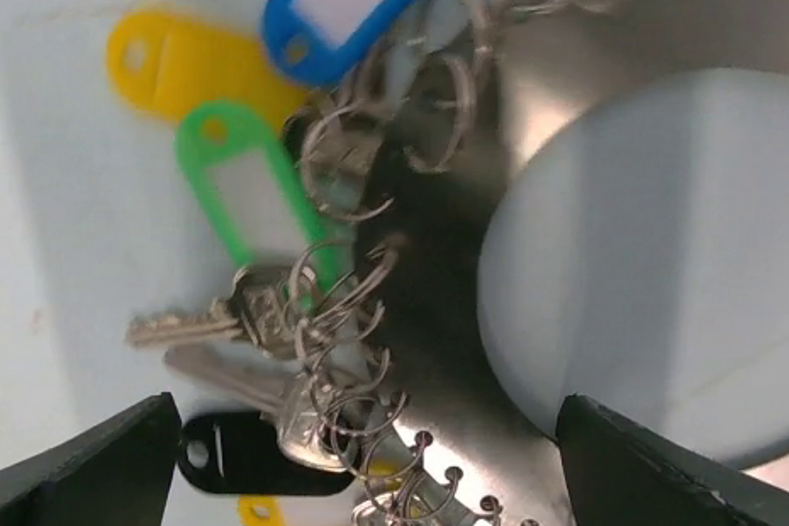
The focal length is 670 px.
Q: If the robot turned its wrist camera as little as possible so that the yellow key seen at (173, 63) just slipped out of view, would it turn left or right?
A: right
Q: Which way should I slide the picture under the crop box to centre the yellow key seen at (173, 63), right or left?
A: right
